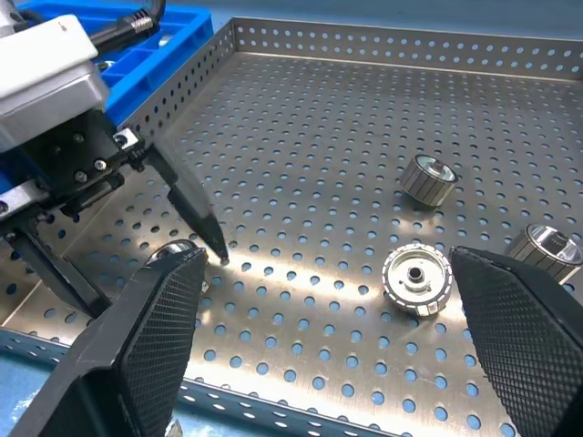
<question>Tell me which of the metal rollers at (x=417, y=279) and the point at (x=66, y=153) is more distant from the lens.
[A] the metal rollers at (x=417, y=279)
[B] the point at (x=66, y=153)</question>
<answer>A</answer>
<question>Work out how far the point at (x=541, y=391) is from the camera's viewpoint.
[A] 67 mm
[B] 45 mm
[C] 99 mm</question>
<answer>A</answer>
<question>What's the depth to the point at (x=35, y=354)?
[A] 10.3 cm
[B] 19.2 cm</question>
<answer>B</answer>
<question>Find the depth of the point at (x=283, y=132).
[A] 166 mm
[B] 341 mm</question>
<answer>B</answer>
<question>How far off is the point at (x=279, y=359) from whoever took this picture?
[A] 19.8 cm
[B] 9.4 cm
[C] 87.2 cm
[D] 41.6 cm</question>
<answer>A</answer>
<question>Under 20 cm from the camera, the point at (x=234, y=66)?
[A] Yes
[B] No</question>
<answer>B</answer>
